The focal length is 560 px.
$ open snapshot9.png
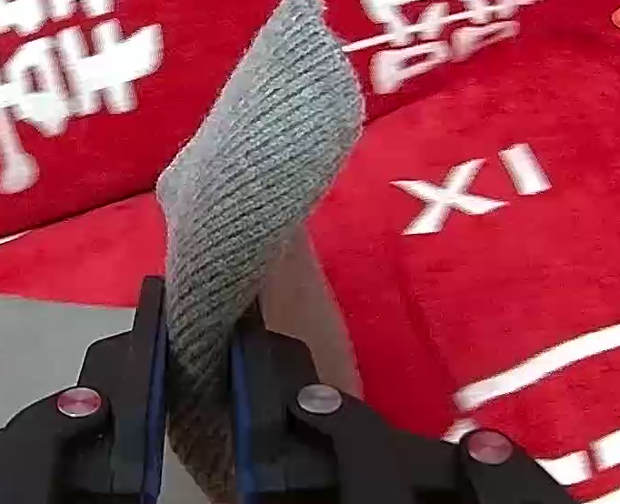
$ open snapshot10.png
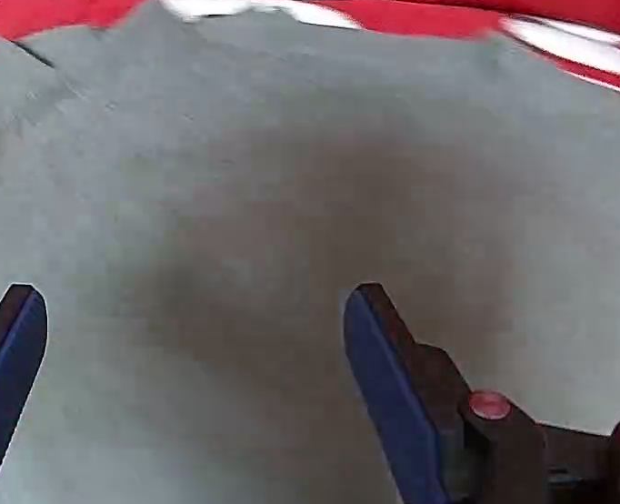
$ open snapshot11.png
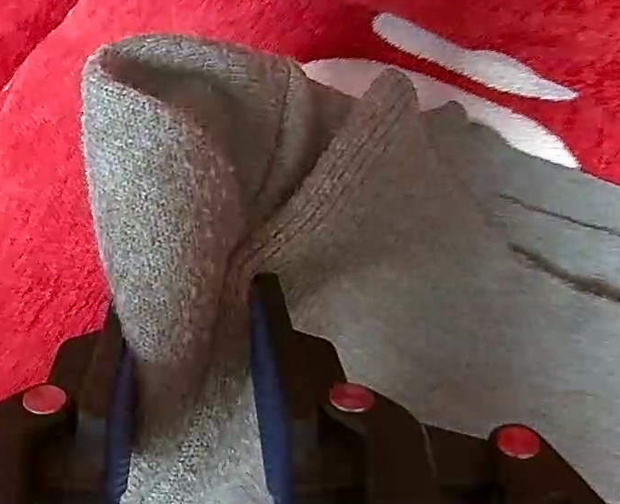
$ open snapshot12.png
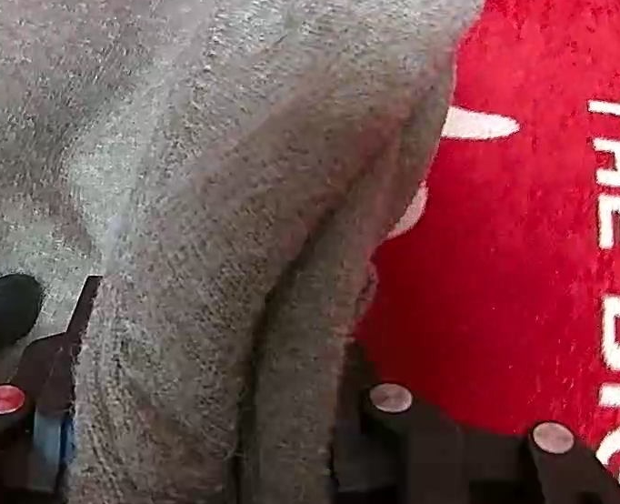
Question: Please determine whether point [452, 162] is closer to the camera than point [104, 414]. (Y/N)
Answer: N

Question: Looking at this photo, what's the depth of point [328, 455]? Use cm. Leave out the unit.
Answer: 8.1

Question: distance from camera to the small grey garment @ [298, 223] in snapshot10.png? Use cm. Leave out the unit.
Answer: 22.9

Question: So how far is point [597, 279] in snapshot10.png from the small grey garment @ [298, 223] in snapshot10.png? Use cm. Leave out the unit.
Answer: 13.1

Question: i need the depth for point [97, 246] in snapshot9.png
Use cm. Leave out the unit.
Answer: 38.3

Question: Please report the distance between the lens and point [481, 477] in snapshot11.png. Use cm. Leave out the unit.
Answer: 7.7

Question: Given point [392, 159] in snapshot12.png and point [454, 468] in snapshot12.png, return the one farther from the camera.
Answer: point [392, 159] in snapshot12.png

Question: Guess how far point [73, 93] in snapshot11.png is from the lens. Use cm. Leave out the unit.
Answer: 25.8

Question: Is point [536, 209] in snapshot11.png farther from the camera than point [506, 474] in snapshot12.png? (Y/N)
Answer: Y

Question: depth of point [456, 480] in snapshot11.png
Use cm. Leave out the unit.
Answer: 7.7

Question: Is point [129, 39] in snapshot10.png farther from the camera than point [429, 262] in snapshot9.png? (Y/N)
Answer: N

